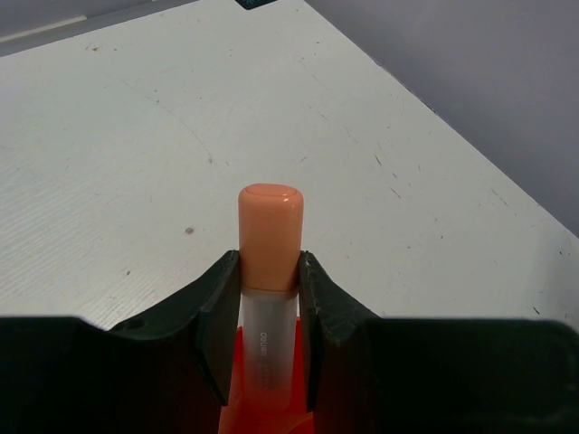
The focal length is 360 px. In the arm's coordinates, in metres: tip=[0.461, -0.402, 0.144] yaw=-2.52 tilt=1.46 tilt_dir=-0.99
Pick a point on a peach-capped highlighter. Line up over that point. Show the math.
Peach-capped highlighter: pixel (270, 227)
Spot straight below the gripper: (269, 260)
Gap right in the image ≈ -0.006 m
Gap up in the image ≈ 0.003 m
Image right, in the arm's axes = (cos(yaw), sin(yaw)) = (cos(-2.52), sin(-2.52)) = (-0.813, -0.582)
Image up, in the arm's axes = (-sin(yaw), cos(yaw)) = (0.582, -0.813)
Move = gap right × image right + gap up × image up = -0.006 × (-0.813, -0.582) + 0.003 × (0.582, -0.813) = (0.007, 0.001) m
New position = tip + move = (0.461, -0.402) + (0.007, 0.001) = (0.468, -0.401) m
Length of the move = √(0.007² + 0.001²) = 0.007 m
Lined up already (within 0.02 m)? 0.007 < 0.02, so yes
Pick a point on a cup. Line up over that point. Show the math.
Cup: pixel (271, 417)
Spot straight below the gripper: (269, 260)
Gap right in the image ≈ 0.018 m
Gap up in the image ≈ -0.056 m
Image right, in the arm's axes = (cos(yaw), sin(yaw)) = (cos(-2.52), sin(-2.52)) = (-0.813, -0.582)
Image up, in the arm's axes = (-sin(yaw), cos(yaw)) = (0.582, -0.813)
Move = gap right × image right + gap up × image up = 0.018 × (-0.813, -0.582) + (-0.056) × (0.582, -0.813) = (-0.047, 0.035) m
New position = tip + move = (0.461, -0.402) + (-0.047, 0.035) = (0.414, -0.367) m
Length of the move = √((-0.047)² + 0.035²) = 0.059 m
Lined up already (within 0.02 m)? 0.059 ≥ 0.02, so no
